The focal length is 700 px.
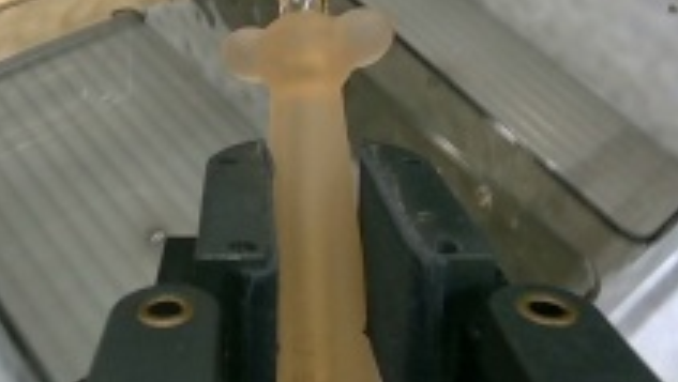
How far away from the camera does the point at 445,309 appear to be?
0.245 ft

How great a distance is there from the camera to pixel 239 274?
0.071m

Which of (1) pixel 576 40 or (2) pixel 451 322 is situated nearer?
(2) pixel 451 322

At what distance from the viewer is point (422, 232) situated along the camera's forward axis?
7.8cm

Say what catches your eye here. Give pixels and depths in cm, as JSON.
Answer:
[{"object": "pale translucent plastic spoon", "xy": [310, 152], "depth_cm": 9.0}]

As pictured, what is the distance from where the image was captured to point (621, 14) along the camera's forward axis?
0.373 metres

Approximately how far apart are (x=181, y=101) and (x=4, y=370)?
0.148m

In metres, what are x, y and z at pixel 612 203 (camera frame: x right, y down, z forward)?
(0.130, 0.006, 0.355)

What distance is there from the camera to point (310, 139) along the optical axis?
90 mm

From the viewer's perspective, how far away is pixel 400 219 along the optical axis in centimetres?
8.0

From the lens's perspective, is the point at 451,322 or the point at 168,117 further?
the point at 168,117

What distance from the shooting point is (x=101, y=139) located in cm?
30.7

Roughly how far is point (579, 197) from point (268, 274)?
19.9cm

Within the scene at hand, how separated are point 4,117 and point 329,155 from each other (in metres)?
0.262

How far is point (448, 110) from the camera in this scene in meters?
0.272

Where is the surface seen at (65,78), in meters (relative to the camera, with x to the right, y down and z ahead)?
(-0.133, -0.055, 0.324)

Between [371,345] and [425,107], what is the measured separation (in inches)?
7.87

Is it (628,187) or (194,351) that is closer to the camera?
(194,351)
